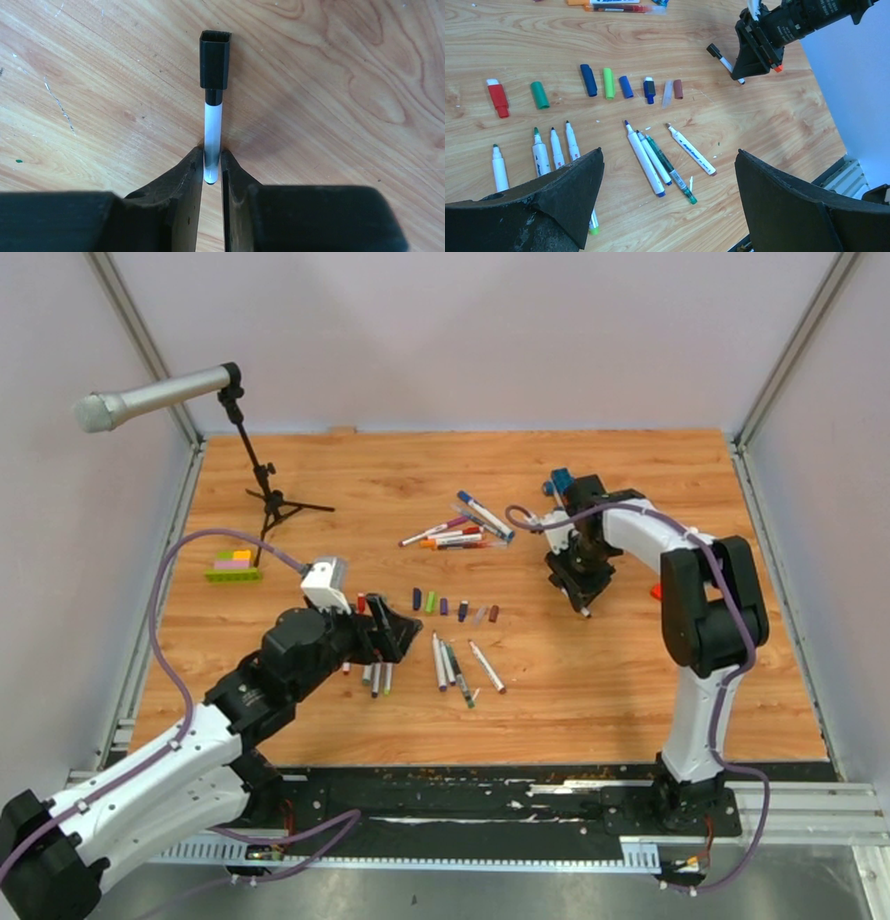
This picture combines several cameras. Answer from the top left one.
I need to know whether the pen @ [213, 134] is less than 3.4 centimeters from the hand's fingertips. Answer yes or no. yes
